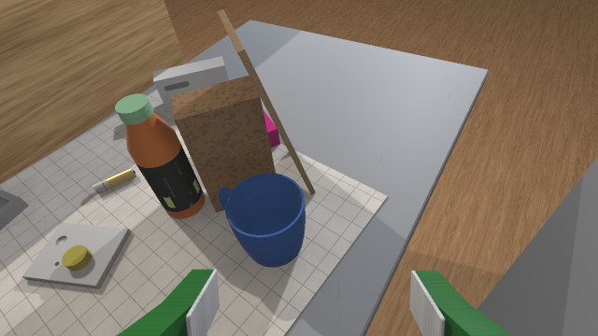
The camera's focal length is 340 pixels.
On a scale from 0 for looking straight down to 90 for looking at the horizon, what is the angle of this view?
43 degrees
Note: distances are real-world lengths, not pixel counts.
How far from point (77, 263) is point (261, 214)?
20 cm
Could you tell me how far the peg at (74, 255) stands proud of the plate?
1 cm
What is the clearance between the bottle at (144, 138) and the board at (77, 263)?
4 cm
